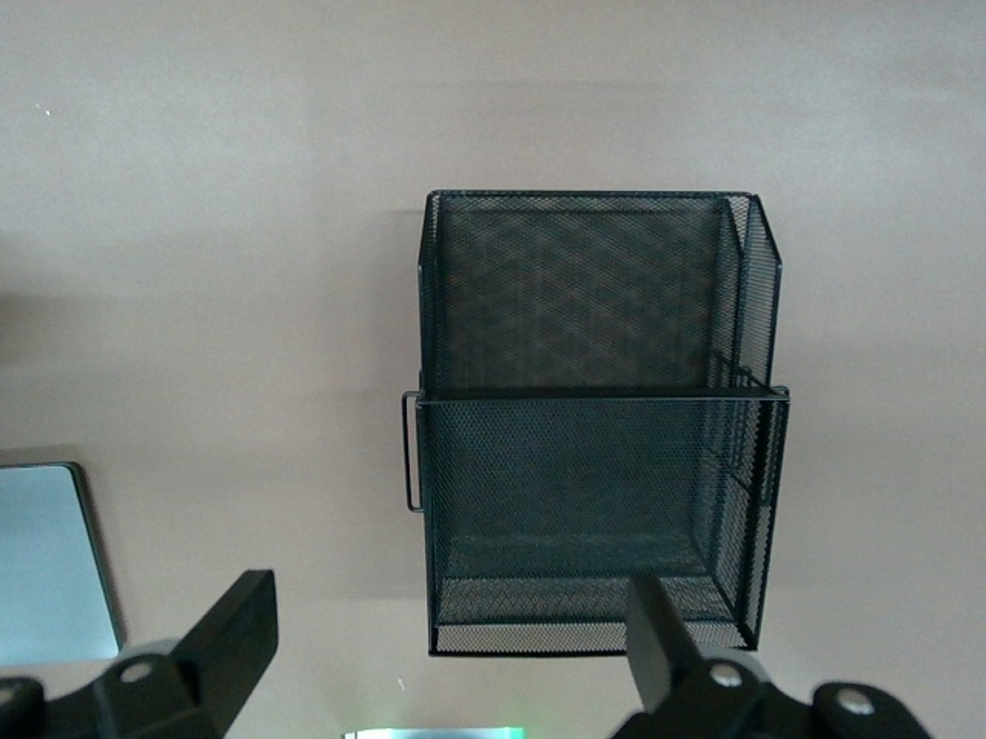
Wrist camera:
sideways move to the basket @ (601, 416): 111 millimeters right
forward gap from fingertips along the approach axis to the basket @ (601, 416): 383 millimeters
